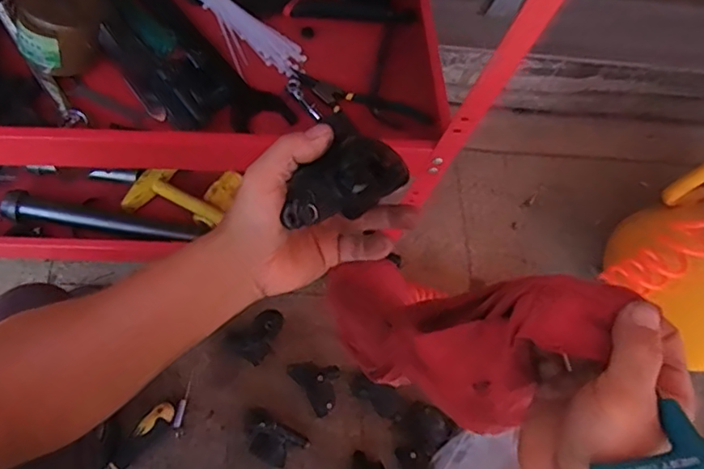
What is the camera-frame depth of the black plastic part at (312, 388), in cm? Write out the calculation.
Opposite edges: (317, 364), (317, 416)
Physical size across the view: about 7.8 cm
Apparent size = 416 - 364 = 52 px
Focal length: about 590 px
Distance from the camera = focal length * physical size / apparent size = 590 * 7.8 / 52 = 88.5 cm
